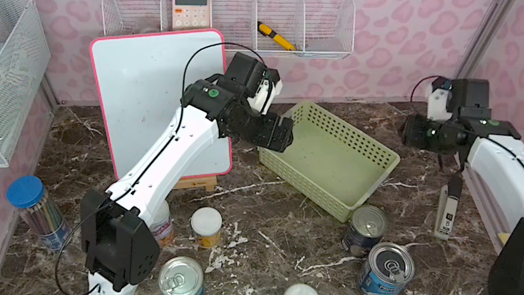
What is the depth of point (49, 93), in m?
1.22
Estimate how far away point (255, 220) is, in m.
0.99
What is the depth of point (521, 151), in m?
0.59
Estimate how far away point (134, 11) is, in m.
1.01
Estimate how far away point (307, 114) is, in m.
1.15
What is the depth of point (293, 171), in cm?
98.7
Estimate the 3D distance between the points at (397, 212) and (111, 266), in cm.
71.5
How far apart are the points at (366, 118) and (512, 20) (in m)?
0.42
